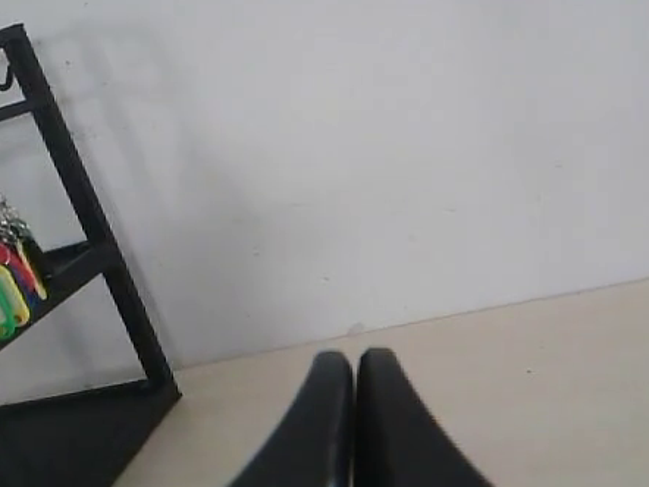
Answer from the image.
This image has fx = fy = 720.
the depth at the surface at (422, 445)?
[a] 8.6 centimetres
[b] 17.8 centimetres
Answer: a
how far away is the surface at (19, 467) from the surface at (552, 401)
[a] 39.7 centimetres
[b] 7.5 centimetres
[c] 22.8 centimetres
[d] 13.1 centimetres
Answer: a
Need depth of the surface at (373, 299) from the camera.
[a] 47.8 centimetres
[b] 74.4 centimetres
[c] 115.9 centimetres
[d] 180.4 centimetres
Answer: b
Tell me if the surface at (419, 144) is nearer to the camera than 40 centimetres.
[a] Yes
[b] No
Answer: b
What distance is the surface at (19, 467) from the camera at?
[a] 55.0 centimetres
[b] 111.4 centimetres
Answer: a
